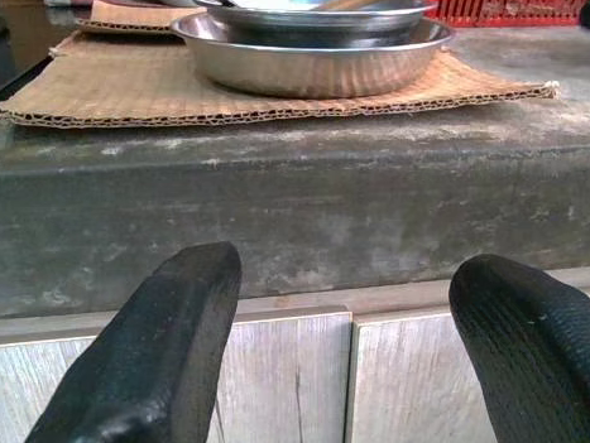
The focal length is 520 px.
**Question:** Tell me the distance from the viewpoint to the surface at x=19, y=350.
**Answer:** 0.262 metres

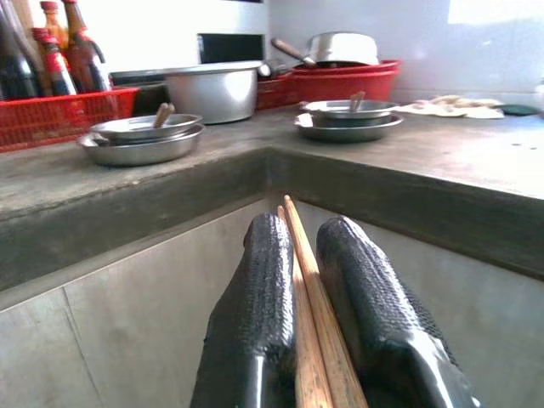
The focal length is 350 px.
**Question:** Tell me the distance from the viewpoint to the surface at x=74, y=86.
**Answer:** 0.677 metres

